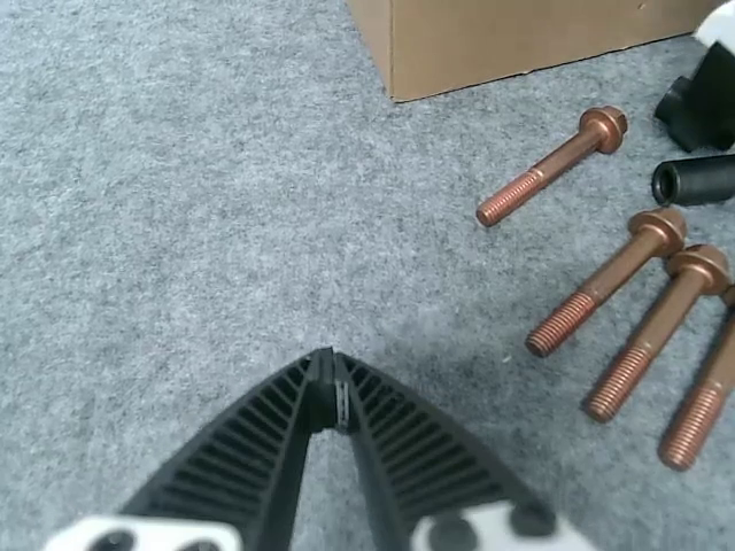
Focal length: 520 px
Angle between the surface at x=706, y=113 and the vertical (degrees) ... 8°
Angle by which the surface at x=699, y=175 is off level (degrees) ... 6°
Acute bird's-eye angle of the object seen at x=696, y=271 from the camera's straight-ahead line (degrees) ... 52°
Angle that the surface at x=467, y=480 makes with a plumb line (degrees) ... 46°
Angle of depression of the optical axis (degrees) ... 61°
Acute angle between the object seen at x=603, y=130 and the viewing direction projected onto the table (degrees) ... 61°
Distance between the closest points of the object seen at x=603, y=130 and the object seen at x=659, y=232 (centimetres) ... 3 cm
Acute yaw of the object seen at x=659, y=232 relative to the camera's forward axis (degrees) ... 58°
